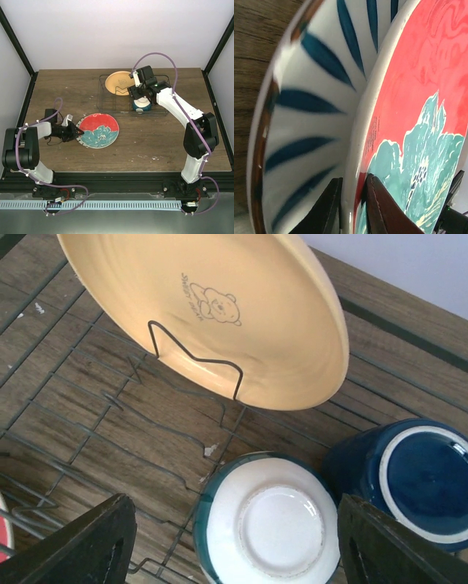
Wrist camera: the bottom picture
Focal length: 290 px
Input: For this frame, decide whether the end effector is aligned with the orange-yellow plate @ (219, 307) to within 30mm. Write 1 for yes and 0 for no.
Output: 0
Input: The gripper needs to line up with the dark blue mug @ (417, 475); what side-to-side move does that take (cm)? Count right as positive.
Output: 11
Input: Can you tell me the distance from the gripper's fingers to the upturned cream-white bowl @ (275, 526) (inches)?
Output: 4
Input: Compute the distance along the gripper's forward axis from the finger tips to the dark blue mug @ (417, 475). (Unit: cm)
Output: 7
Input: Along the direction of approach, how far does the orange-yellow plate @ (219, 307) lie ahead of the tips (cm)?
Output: 14
